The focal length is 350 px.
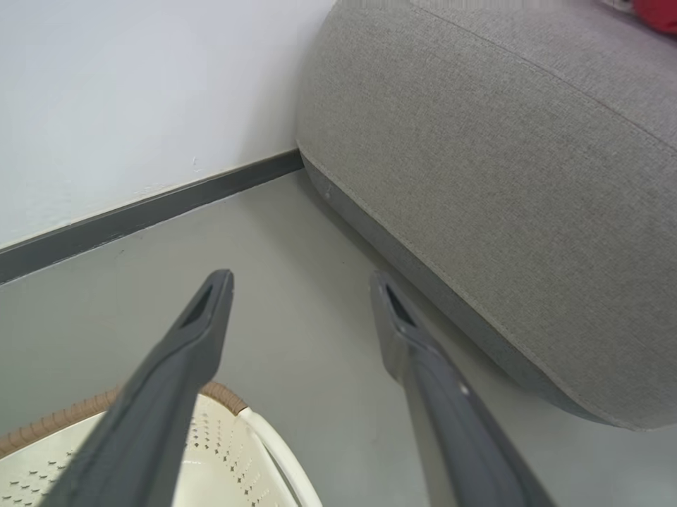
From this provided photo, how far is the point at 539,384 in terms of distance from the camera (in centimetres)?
39.2

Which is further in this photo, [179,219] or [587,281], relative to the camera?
[179,219]

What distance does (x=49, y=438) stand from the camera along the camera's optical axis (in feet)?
0.700

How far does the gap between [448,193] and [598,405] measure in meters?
0.254

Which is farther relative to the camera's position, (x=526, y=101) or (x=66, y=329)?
(x=66, y=329)

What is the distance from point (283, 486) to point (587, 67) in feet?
1.333

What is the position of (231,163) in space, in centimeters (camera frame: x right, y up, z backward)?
(-17.0, 14.3, -53.6)

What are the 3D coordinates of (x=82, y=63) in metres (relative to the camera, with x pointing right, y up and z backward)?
(-0.248, 0.188, -0.305)

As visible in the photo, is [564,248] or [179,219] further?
[179,219]

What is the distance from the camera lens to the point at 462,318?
1.446ft

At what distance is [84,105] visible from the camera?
1.085ft

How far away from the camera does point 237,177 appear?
1.822 feet

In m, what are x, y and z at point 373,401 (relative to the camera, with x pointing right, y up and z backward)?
(0.043, -0.184, -0.423)

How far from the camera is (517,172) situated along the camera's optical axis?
1.056 ft

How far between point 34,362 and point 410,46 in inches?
20.48

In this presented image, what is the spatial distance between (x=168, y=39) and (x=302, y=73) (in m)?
0.178

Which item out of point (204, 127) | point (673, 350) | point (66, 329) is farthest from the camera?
point (204, 127)

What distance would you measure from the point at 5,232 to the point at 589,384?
2.123ft

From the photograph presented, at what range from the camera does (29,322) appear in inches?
13.70

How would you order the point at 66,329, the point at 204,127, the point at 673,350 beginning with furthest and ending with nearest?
the point at 204,127, the point at 66,329, the point at 673,350

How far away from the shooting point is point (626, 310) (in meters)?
0.298

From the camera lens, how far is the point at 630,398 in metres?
0.323

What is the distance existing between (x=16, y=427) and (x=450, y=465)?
427 mm
